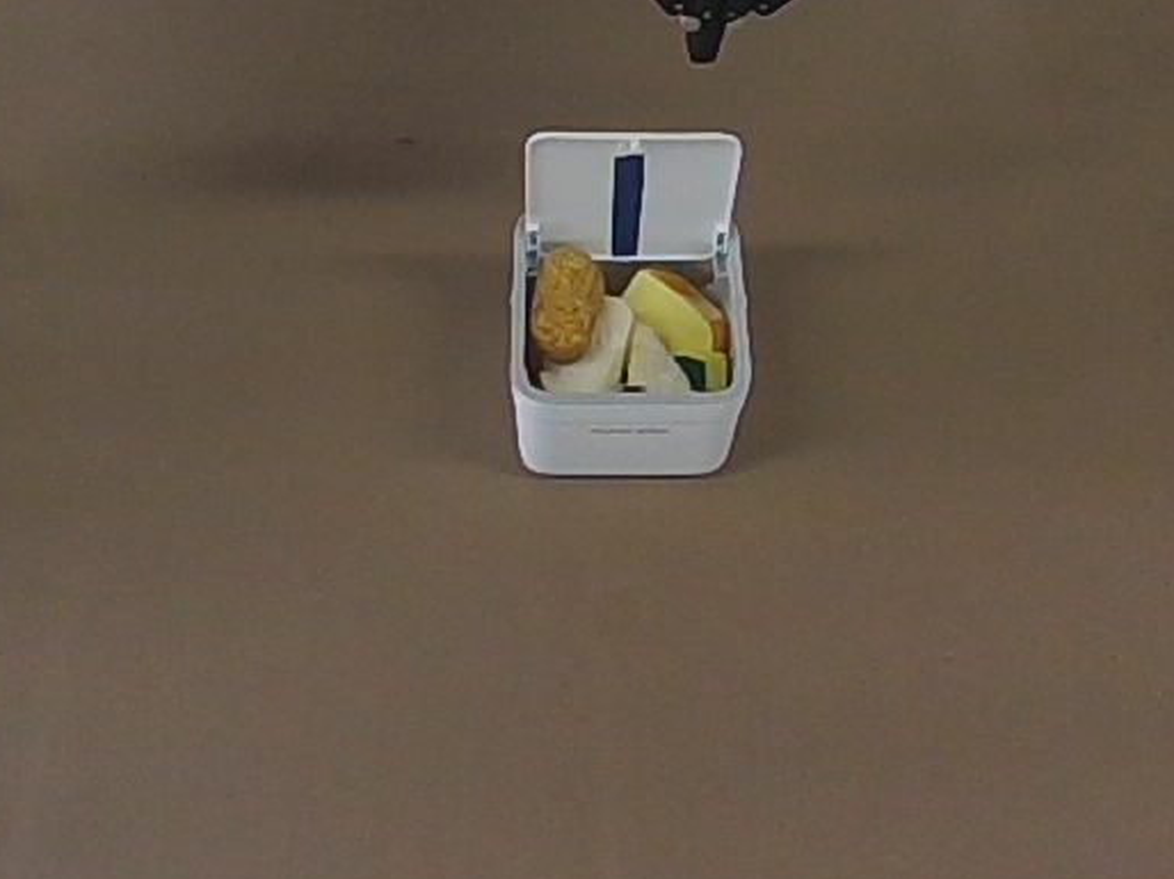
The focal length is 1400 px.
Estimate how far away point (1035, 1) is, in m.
1.214
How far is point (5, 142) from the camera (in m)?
1.111
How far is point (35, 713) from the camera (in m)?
0.852
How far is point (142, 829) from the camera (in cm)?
81.6
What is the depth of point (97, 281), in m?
1.036
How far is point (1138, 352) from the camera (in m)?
1.017
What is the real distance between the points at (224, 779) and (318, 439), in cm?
22.8
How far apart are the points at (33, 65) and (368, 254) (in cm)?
35.2
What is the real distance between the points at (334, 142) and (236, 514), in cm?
32.3
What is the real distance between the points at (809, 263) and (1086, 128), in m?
0.270
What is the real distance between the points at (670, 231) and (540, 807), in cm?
36.7
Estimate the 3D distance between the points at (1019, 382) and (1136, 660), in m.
0.205
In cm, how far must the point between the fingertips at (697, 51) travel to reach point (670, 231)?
14.0
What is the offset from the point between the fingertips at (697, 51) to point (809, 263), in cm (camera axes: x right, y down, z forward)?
10.1, 13.3, 21.1
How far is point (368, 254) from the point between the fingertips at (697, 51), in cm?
33.3
